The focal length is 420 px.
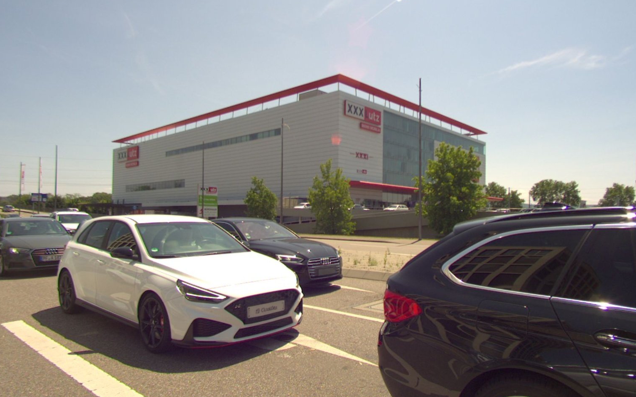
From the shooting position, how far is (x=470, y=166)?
33.4m

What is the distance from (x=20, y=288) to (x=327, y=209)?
113ft

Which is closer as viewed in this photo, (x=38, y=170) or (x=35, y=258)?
(x=35, y=258)

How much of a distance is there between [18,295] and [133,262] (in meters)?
4.52

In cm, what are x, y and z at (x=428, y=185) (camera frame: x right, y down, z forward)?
(931, -102, 3531)

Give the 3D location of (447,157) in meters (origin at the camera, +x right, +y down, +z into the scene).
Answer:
(10.32, -3.13, 33.48)

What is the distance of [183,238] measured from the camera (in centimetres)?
617

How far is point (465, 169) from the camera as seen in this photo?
33910 millimetres

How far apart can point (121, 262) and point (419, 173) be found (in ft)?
90.7

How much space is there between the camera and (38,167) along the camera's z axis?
73.5m

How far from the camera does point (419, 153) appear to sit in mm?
30607

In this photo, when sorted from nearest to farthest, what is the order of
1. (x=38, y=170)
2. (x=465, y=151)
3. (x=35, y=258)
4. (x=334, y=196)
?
1. (x=35, y=258)
2. (x=465, y=151)
3. (x=334, y=196)
4. (x=38, y=170)

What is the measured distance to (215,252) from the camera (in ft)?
17.0

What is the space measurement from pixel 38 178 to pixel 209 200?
3916cm

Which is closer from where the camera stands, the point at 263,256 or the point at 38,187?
the point at 263,256

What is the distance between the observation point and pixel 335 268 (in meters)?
7.91

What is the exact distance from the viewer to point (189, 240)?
20.5 feet

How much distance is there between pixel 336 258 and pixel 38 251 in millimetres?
7278

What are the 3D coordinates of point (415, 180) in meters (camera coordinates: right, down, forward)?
(8.20, -1.45, 35.48)

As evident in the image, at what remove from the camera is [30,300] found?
7218 millimetres

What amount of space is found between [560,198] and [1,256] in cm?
1144

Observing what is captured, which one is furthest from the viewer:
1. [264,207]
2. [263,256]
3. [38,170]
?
[38,170]

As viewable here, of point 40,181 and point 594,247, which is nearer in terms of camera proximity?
point 594,247
